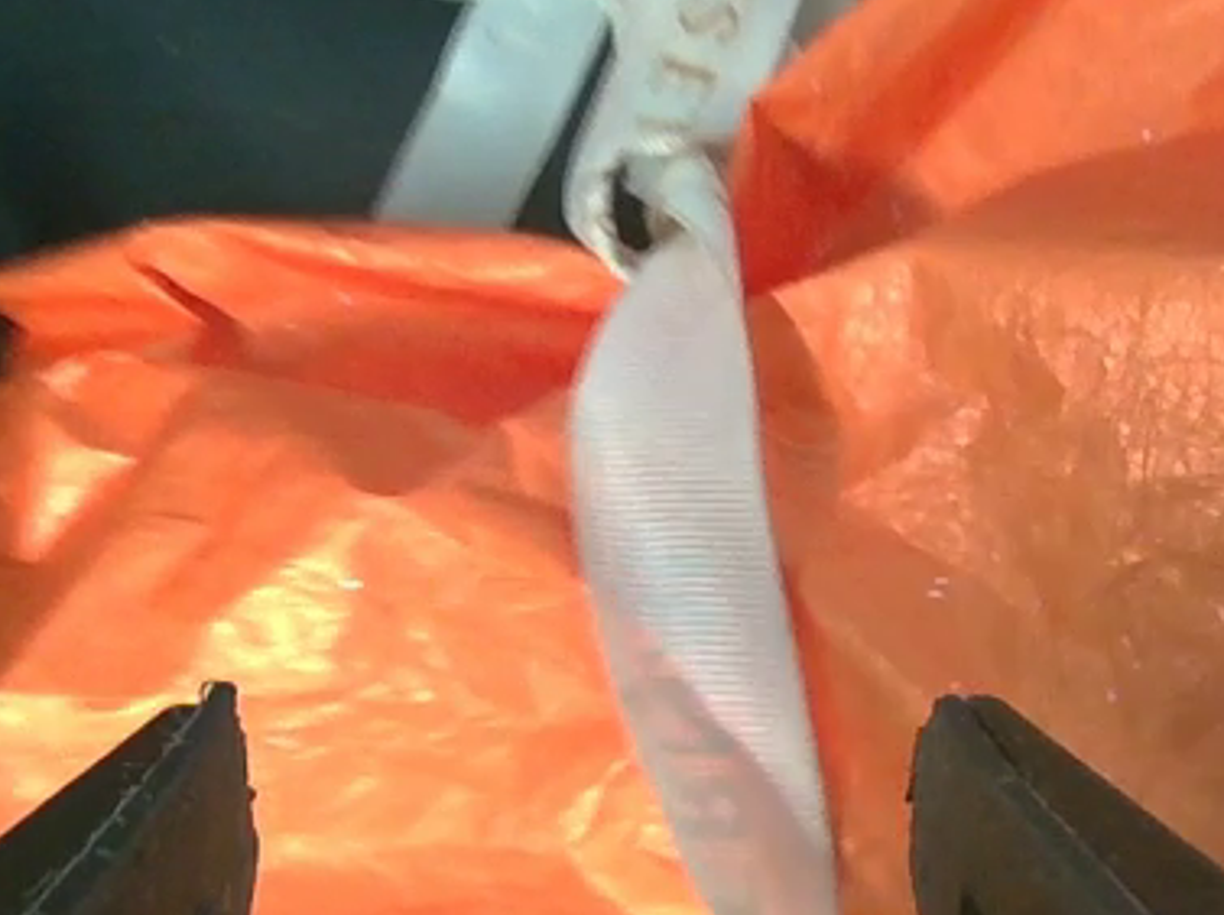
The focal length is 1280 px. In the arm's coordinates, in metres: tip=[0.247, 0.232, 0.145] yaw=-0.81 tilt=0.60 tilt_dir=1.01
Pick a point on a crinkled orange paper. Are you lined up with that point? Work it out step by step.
Crinkled orange paper: at (303, 462)
Where the gripper would land if it went straight down: (647, 680)
Gap right in the image ≈ -0.044 m
Gap up in the image ≈ 0.024 m
Image right, in the arm's axes = (cos(yaw), sin(yaw)) = (cos(-0.81), sin(-0.81)) = (0.689, -0.724)
Image up, in the arm's axes = (-sin(yaw), cos(yaw)) = (0.724, 0.689)
Move = gap right × image right + gap up × image up = -0.044 × (0.689, -0.724) + 0.024 × (0.724, 0.689) = (-0.013, 0.048) m
Goal = tip + move = (0.247, 0.232) + (-0.013, 0.048) = (0.234, 0.280) m
Distance to move = √((-0.013)² + 0.048²) = 0.050 m
Lined up (within 0.02 m)? 0.050 ≥ 0.02, so no
